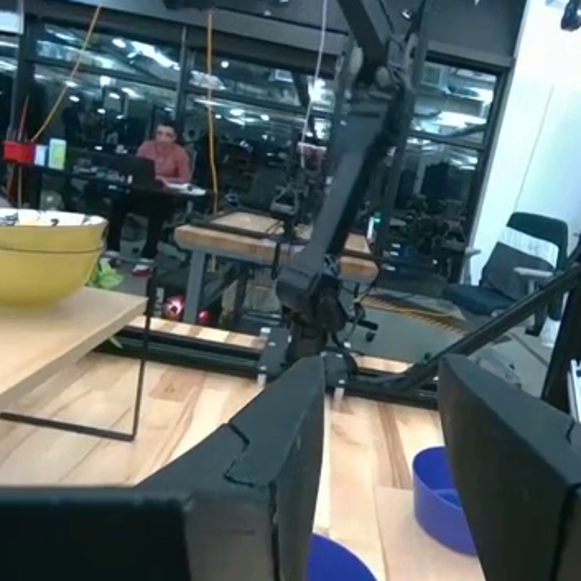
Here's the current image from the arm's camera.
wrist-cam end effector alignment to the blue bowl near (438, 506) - right by 7.9 centimetres and down by 28.7 centimetres
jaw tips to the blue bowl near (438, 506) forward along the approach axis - 28.3 centimetres
